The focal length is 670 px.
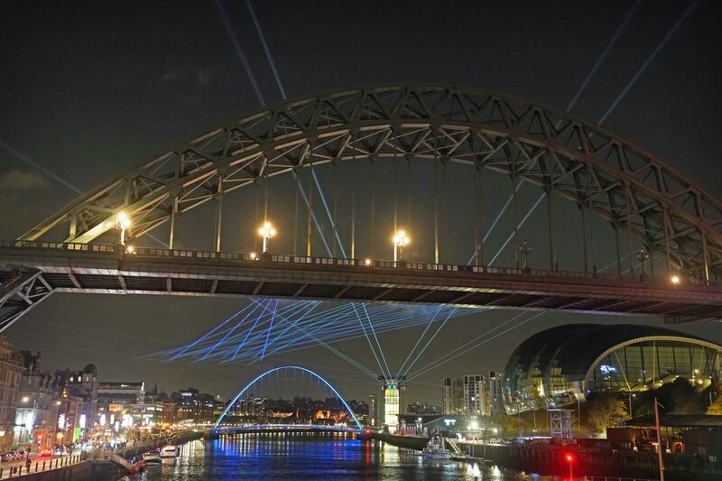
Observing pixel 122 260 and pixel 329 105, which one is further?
pixel 329 105

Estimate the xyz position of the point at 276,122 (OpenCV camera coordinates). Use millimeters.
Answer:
(-7104, -9954, 56375)

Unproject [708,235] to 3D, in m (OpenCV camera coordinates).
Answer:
(33.94, -0.53, 65.50)

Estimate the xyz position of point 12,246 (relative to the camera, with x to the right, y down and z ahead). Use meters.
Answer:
(-23.69, 0.43, 45.47)

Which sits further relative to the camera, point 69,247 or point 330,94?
point 330,94

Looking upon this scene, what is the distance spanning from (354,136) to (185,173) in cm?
1488

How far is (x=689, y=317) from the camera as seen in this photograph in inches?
2726

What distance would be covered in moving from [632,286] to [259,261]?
32.1 meters

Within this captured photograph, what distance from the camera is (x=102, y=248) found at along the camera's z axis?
4772 cm

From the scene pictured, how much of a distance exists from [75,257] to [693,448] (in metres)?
59.6

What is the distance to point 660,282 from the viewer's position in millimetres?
59469

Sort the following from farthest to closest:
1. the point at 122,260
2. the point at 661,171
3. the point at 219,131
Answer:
the point at 661,171 > the point at 219,131 > the point at 122,260

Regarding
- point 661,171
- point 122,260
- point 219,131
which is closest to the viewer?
point 122,260

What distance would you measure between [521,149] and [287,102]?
22.7 meters

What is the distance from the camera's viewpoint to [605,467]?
234ft

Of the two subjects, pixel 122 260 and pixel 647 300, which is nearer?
pixel 122 260

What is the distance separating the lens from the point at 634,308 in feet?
210

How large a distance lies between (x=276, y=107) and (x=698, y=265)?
4482 centimetres

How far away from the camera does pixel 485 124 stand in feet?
201

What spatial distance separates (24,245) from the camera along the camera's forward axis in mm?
46062

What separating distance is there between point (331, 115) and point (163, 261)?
814 inches

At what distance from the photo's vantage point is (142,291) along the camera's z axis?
53.6 metres

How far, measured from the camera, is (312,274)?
5038 centimetres
